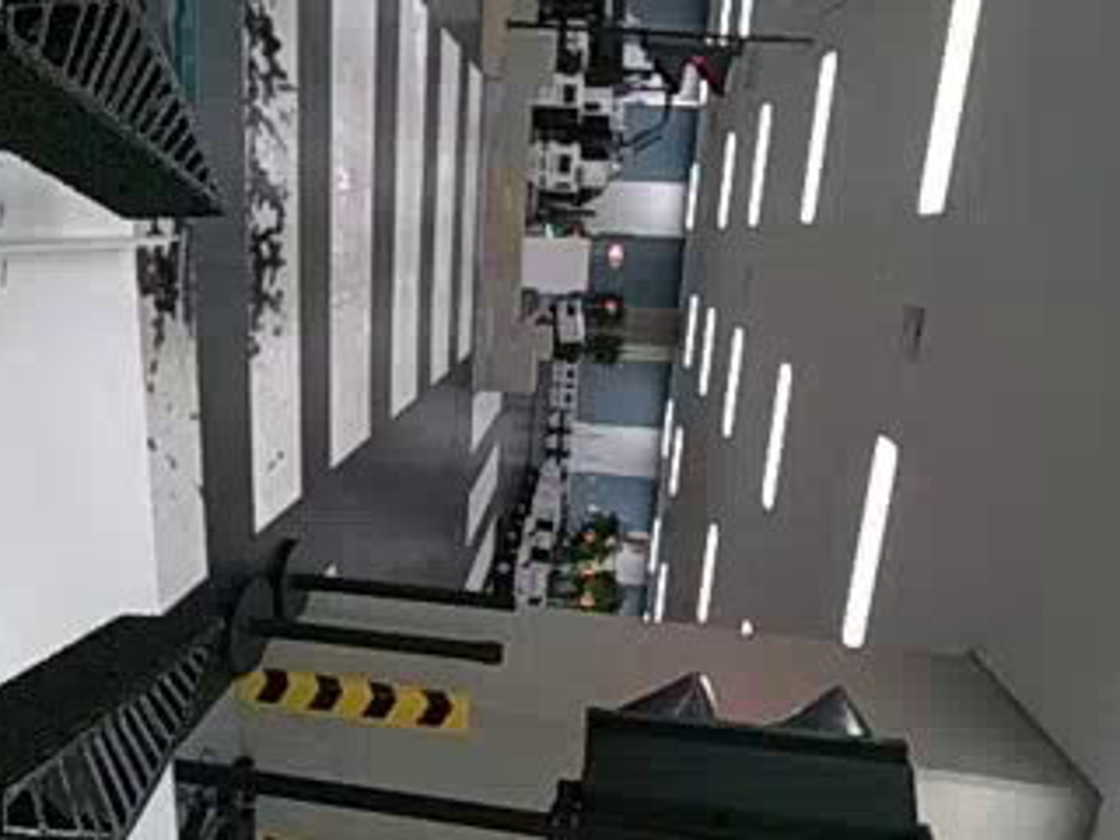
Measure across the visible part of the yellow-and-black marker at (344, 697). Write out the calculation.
Real size: about 77.1 cm
Endpoints: (243, 683), (465, 715)
Apparent size = sqrt((465 - 243)^2 + (715 - 683)^2) = 224 px
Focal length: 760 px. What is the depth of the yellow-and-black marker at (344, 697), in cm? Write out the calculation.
Distance = focal length * real size / apparent size = 760 * 77.1 / 224 = 261.6 cm
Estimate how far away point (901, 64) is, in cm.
436.4
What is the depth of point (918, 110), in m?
4.031
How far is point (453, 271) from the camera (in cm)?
552.3
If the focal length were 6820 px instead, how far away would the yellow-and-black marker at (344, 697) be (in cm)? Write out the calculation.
Distance = focal length * real size / apparent size = 6820 * 77.1 / 224 = 2347.4 cm
